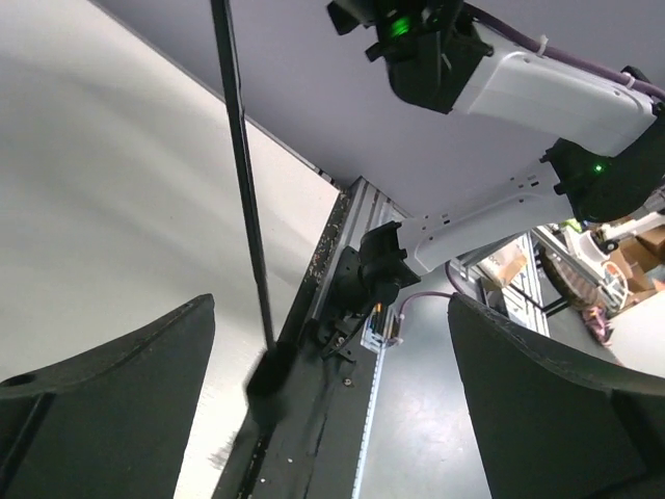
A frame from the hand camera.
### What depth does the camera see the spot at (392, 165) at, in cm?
About 82.1 cm from the camera.

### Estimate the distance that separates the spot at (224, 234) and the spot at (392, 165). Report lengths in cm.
Around 40.0 cm, point to point.

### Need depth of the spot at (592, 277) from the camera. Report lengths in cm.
132.6 cm or so.

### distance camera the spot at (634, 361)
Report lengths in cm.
322.3 cm or so.

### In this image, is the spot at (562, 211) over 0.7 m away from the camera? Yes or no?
No.

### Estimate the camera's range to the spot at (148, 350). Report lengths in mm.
I'd say 95 mm.

